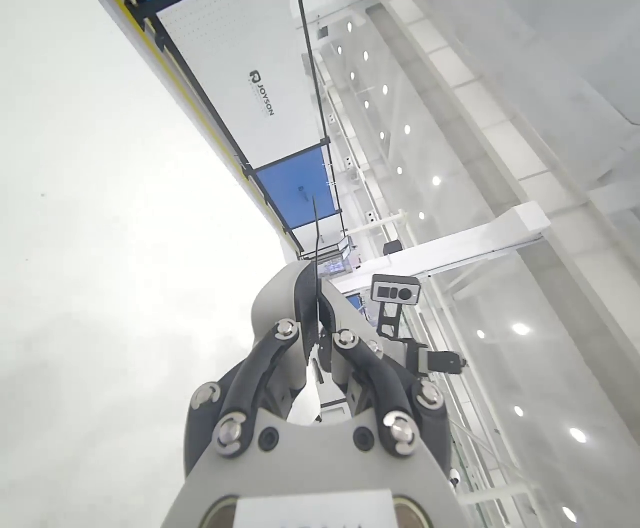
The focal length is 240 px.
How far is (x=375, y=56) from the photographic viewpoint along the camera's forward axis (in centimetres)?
460.8

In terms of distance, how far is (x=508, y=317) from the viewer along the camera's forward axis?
10.967ft

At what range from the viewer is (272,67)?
1723 mm

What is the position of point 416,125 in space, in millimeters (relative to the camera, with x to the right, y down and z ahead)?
(1892, -2785, 4178)

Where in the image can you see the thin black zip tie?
[317,230]

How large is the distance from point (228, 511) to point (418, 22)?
568.9 cm

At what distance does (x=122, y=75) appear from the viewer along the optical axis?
254 millimetres

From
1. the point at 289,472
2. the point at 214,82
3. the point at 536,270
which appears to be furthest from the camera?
the point at 536,270

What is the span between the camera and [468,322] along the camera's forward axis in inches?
169.44

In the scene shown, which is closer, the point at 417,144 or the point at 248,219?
the point at 248,219

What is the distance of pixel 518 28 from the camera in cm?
235.7

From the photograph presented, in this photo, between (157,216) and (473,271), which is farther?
(473,271)

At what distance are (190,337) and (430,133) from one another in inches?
197.21

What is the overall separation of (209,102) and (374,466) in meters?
2.535

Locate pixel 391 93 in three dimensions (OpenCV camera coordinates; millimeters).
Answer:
(1534, -3625, 4469)

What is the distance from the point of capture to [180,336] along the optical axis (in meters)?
0.234

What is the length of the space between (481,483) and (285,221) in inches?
228.91

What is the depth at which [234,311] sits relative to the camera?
35.9cm
